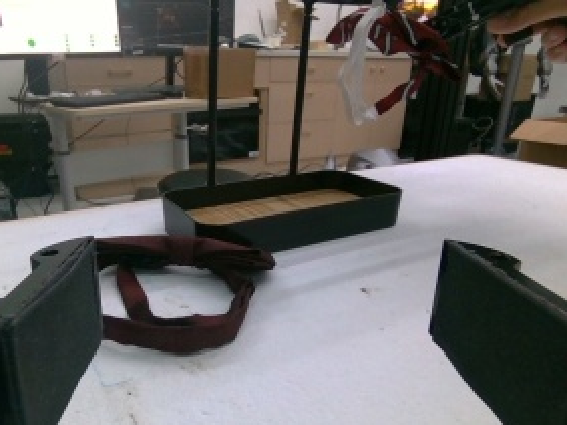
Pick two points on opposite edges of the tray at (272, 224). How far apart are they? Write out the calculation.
Actual size ≈ 20.3 cm
Opposite edges: (165, 228), (400, 197)
Size in pixels = √((400 - 165)² + (228 - 197)²) = 237 px
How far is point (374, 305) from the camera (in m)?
0.263
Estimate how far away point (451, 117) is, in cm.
223.8
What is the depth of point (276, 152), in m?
2.824
